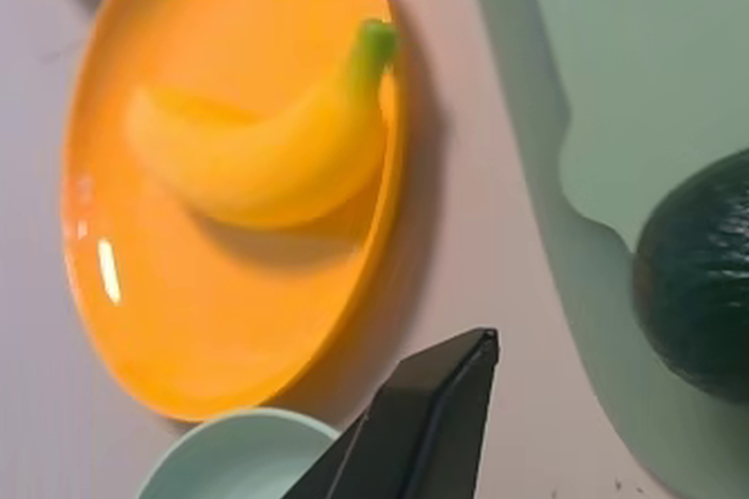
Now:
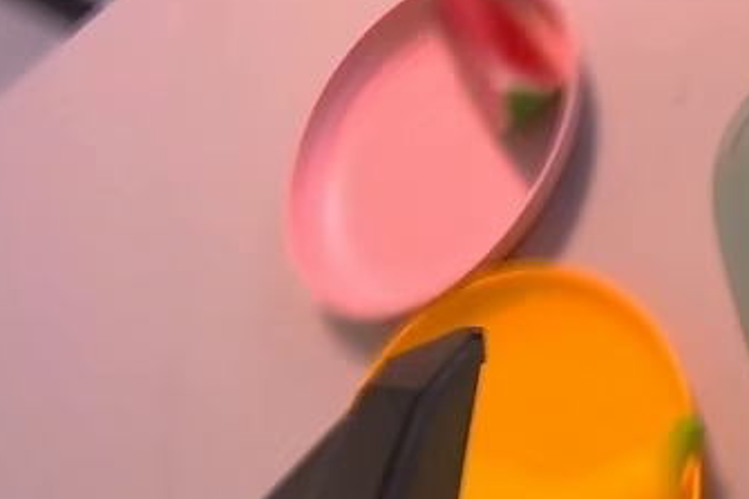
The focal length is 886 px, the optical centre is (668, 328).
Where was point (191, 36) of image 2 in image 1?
out of view
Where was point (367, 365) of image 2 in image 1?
[94, 20]
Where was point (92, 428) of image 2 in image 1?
out of view
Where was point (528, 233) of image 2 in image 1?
out of view
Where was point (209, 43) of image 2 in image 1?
out of view
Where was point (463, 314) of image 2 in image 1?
out of view
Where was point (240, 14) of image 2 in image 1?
out of view
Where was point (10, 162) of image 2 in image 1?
out of view
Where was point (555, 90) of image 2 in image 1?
out of view
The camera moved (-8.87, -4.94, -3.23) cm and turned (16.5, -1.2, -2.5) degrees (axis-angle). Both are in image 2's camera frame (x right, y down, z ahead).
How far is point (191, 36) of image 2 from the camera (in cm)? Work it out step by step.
In image 1: out of view, so can't triangulate
Estimated depth ≈ 68.4 cm
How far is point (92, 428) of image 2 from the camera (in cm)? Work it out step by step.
In image 1: out of view, so can't triangulate
Estimated depth ≈ 57.1 cm
